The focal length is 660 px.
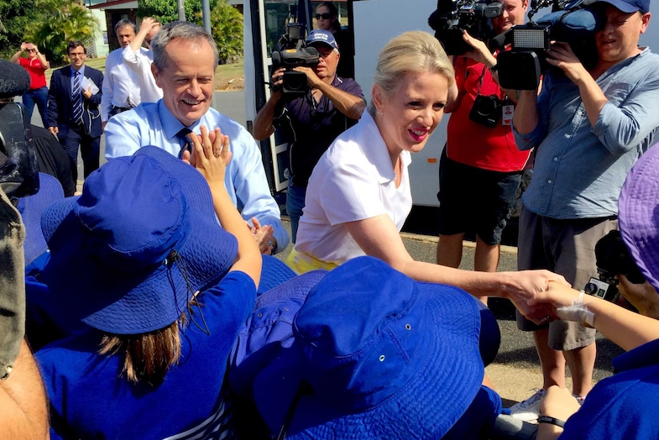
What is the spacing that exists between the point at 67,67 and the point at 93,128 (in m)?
0.86

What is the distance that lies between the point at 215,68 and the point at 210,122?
0.75ft

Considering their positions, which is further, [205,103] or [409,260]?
[205,103]

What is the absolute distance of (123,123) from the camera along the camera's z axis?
2.68m

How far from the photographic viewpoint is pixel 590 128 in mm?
2916

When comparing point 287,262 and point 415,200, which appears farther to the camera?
point 415,200

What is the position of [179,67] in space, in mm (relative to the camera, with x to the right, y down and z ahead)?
(-596, -604, 2644)

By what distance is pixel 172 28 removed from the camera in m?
2.70

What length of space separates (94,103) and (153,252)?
274 inches

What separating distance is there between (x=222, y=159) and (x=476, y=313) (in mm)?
964

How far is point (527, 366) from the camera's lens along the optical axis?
12.2 feet

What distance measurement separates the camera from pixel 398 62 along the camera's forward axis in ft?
7.62

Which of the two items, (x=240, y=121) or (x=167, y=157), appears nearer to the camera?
(x=167, y=157)

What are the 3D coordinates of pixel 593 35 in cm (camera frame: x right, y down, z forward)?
(117, -82, 296)

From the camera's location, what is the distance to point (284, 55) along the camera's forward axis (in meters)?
4.14

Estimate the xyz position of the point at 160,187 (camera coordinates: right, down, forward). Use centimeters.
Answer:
(-37, -7, 145)

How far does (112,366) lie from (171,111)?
1.53m

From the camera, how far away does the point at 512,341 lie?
401 centimetres

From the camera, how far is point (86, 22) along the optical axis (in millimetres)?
34683

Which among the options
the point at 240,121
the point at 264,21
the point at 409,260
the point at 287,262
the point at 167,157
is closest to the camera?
the point at 167,157

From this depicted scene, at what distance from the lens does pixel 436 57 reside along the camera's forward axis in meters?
2.31

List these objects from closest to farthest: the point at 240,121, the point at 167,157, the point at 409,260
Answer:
the point at 167,157, the point at 409,260, the point at 240,121

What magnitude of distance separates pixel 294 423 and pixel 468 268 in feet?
13.1
